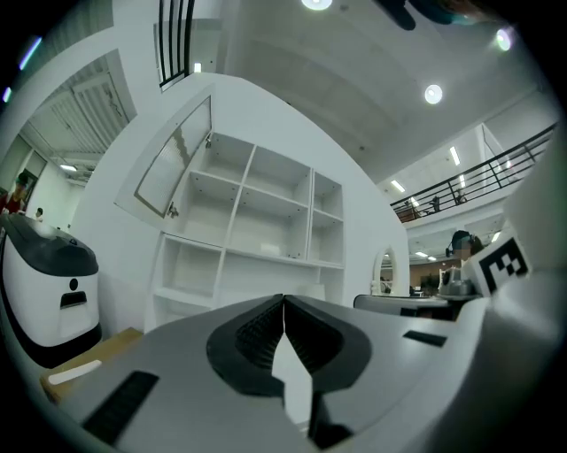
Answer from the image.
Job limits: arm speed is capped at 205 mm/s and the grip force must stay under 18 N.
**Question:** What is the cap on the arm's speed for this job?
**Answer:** The arm's speed is capped at 205 mm/s.

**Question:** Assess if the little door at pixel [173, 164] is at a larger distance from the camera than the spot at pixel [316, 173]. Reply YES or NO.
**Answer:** NO.

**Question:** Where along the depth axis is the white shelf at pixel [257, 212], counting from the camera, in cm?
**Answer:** Roughly 90.3 cm.

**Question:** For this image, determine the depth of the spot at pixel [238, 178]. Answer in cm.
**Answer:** Roughly 90.5 cm.

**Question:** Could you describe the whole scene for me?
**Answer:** The view is through a fisheye lens, with dark gripper fingers over a grey surface in the foreground and a white unit with shelves behind them. A rounded white and black machine stands on the left, and on the right there is a black-and-white square marker. Overhead is a high ceiling with bright lights, and an upper level with a dark railing is visible.

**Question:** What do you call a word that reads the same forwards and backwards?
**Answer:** A palindrome

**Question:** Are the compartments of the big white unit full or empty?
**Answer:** They look empty.

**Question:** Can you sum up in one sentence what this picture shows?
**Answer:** A wide fisheye view from a gripper with black fingers, looking toward a white shelving unit in a large bright indoor space.

